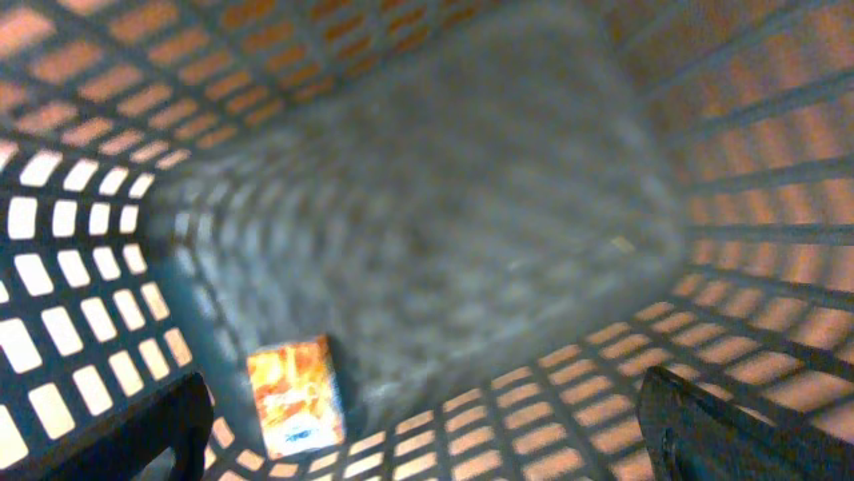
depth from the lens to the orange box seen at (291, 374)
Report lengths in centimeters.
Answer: Approx. 29.4cm.
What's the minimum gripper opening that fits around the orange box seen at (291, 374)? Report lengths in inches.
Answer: Approx. 2.2in.
